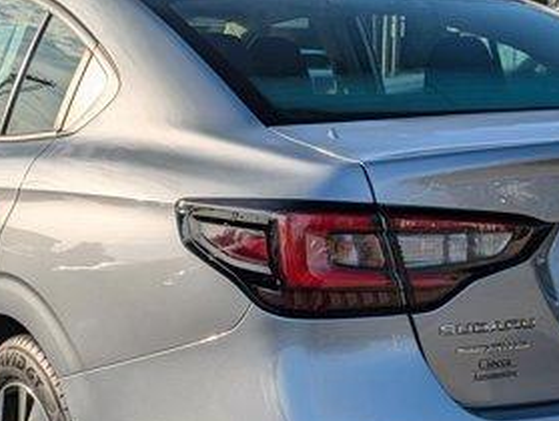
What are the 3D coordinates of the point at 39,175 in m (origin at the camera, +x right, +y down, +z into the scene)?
(-0.55, -0.08, 2.95)

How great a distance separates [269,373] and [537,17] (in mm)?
1785

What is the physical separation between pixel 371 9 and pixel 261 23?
0.39 meters

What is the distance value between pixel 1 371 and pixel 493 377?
4.11ft

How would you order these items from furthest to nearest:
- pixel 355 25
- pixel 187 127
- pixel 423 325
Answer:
1. pixel 355 25
2. pixel 187 127
3. pixel 423 325

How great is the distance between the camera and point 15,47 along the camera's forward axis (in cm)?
343

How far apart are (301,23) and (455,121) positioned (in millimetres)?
653

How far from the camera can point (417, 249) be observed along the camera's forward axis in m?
2.26

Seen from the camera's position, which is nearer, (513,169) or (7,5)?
(513,169)

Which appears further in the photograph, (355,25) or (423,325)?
(355,25)

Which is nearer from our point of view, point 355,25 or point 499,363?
point 499,363

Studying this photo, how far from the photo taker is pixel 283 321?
2.25m

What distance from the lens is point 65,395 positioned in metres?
2.69

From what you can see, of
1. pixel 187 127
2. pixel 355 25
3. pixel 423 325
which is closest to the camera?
pixel 423 325

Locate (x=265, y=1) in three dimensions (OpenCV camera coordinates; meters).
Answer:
(-0.03, -0.52, 3.25)

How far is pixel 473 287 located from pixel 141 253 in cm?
66

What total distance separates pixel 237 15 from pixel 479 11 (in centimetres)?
77

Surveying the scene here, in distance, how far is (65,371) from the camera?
8.83 ft

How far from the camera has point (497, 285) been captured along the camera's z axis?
2.29 meters

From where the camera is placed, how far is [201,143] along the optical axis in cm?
259

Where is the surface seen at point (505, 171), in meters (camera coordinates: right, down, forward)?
(0.41, -0.07, 2.32)

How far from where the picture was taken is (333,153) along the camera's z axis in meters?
2.37

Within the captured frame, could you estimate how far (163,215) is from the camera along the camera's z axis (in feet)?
8.20
